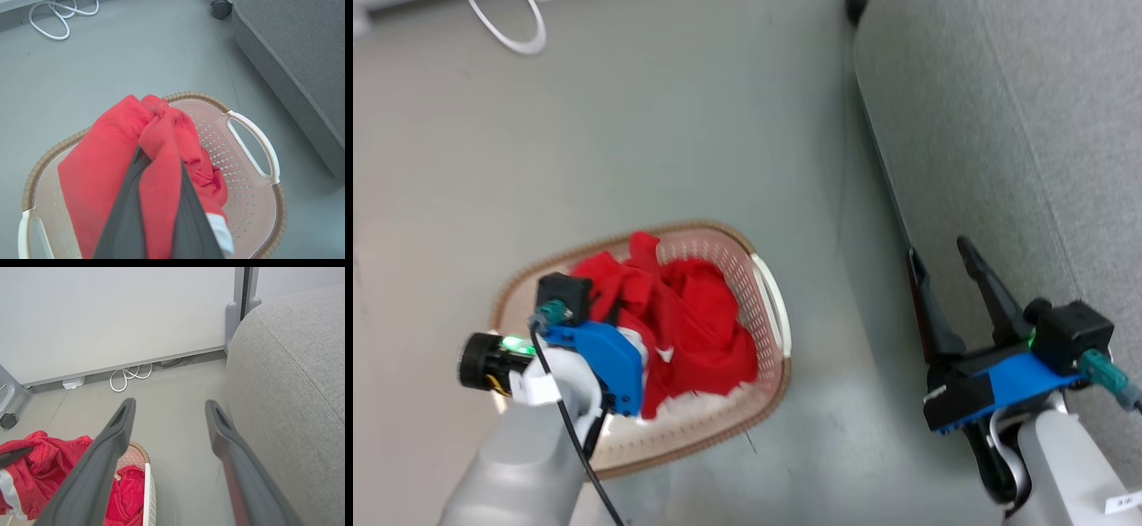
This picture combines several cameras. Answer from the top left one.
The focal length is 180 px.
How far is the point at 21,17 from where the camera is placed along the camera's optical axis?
43.1 centimetres

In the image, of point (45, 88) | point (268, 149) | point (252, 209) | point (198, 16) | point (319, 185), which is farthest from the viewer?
point (198, 16)

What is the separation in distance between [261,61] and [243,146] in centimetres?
25.6

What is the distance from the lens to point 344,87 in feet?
0.920

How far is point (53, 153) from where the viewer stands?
200 mm

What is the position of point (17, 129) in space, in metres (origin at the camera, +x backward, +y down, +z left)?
(-0.345, 0.001, 0.328)

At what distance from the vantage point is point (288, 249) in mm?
358

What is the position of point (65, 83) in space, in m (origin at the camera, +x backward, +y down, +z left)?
(-0.396, -0.108, 0.254)

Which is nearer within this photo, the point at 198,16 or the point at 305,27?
the point at 305,27

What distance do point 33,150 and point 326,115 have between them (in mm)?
566

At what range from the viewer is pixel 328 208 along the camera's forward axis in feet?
1.313

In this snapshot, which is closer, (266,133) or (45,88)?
(45,88)

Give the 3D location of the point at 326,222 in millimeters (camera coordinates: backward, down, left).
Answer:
(-389, 203, -335)

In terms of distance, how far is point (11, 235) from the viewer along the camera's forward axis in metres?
0.288

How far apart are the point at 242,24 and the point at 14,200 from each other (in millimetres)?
603

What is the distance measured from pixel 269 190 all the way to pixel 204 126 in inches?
5.19

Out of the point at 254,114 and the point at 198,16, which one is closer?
the point at 254,114

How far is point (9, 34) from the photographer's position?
1.348 ft

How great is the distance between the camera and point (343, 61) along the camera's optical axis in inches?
10.56

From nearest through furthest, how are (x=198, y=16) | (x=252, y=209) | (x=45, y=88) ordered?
(x=252, y=209) → (x=45, y=88) → (x=198, y=16)

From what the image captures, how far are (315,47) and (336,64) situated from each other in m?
0.043

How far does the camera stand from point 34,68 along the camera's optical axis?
39.4 centimetres

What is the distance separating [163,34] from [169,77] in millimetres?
150
